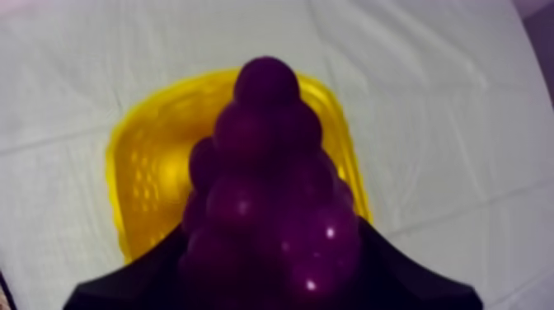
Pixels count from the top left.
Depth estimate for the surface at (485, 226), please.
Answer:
36.6 centimeters
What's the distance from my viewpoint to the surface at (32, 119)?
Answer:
27.1 centimeters
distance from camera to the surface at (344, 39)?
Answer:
35.6 centimeters
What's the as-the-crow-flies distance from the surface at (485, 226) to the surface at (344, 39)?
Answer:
30.8 centimeters
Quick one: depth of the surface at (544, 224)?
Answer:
39.8 centimeters
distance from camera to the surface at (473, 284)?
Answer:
35.2 centimeters
